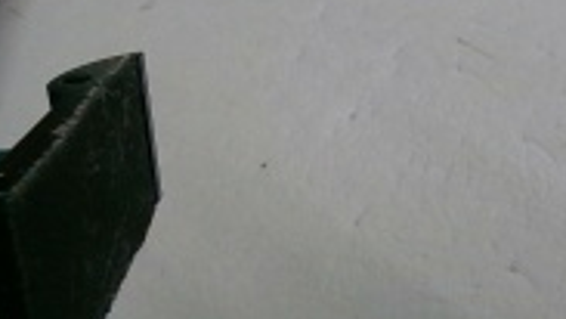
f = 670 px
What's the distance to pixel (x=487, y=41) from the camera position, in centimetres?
19.3 centimetres.
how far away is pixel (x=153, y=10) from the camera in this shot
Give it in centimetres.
21.4 centimetres.
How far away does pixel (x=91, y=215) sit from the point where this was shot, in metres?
0.089 metres.
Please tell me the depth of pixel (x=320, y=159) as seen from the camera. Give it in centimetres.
17.2 centimetres.
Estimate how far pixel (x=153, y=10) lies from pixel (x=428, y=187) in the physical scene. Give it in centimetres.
10.6 centimetres.
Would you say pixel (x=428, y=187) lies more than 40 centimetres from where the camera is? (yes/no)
No.
